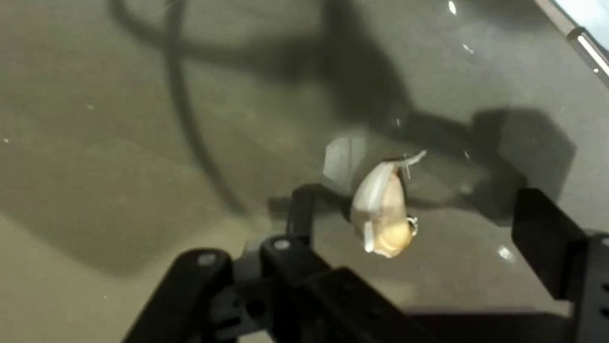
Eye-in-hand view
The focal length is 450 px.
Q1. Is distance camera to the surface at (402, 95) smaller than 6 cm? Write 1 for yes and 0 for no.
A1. 0

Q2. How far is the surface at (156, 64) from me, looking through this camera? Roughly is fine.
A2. 15 cm

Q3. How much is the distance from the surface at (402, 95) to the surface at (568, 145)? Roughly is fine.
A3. 6 cm

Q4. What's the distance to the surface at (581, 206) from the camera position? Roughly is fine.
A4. 16 cm

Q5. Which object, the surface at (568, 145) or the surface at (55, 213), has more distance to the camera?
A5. the surface at (55, 213)

